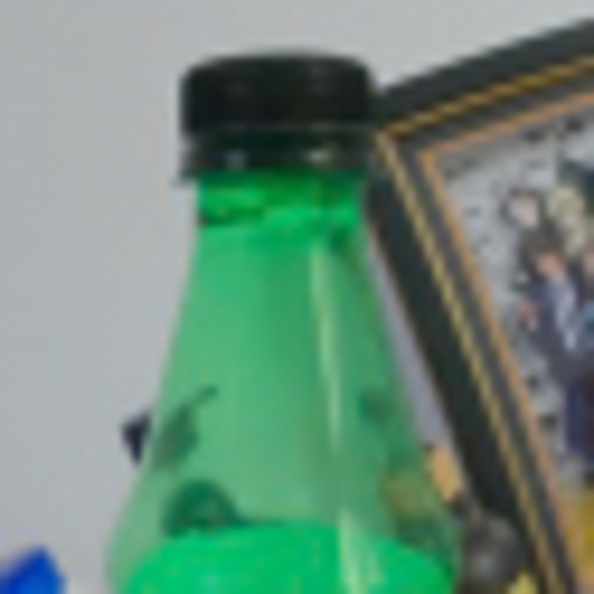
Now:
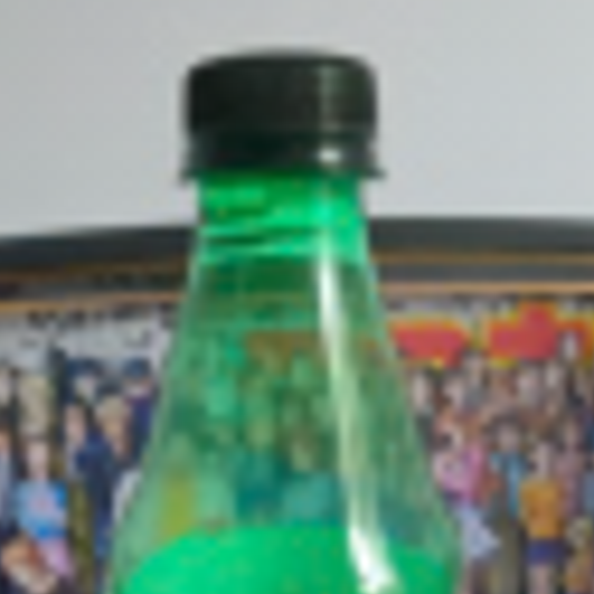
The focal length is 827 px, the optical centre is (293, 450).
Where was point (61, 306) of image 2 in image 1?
[557, 112]
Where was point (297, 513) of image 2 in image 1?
moved
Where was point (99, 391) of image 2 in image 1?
out of view
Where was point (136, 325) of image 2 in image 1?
out of view
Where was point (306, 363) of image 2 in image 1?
moved
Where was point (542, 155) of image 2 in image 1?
out of view
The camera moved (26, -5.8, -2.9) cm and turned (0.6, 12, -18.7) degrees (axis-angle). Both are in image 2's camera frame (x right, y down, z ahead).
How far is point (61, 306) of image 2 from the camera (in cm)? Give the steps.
In image 1: (557, 112)
Lens distortion: too large to triangulate
Estimated depth ≈ 49.8 cm
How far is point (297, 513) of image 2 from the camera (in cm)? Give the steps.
In image 1: it moved, so can't triangulate
Estimated depth ≈ 9.4 cm
